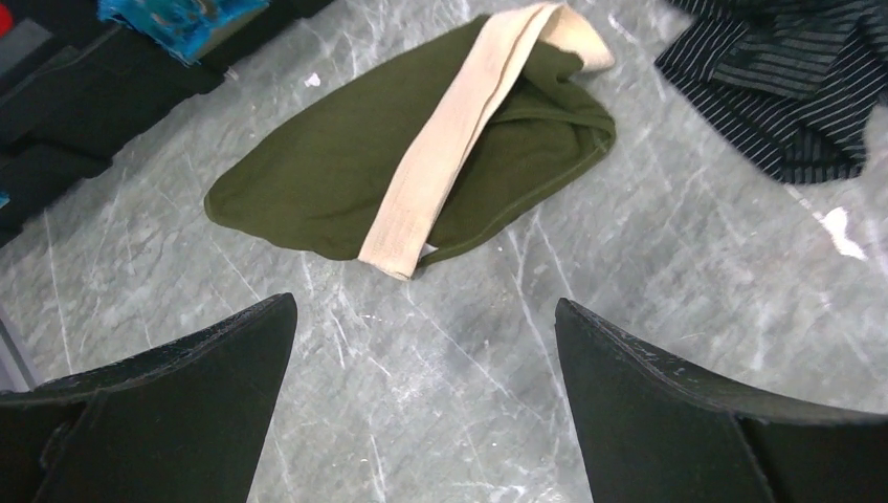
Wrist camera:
Input: Is nudging the underwear at 785,94 to the left in the camera frame the way to close the gap between it and the gripper?
Output: Yes
Input: With respect to the underwear at 785,94, does a leftward slide of the gripper in the camera image move it away from it or toward it?
Output: Away from it
